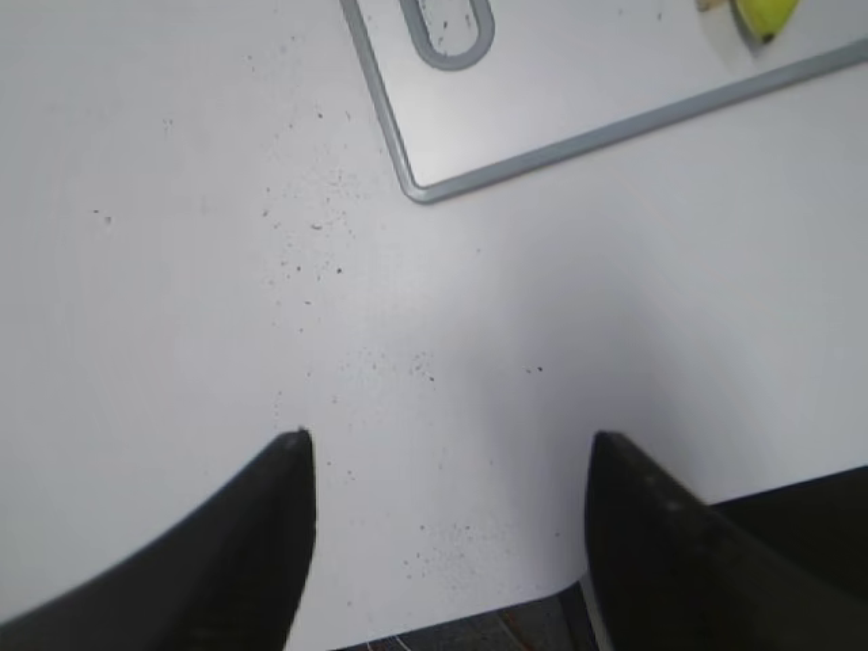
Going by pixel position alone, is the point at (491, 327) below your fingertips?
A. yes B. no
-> B
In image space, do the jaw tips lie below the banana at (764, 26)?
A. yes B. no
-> A
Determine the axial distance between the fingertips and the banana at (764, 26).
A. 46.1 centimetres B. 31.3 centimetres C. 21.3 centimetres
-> C
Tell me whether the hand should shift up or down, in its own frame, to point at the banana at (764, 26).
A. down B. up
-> B
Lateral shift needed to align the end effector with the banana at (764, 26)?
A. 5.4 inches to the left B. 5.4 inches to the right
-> B
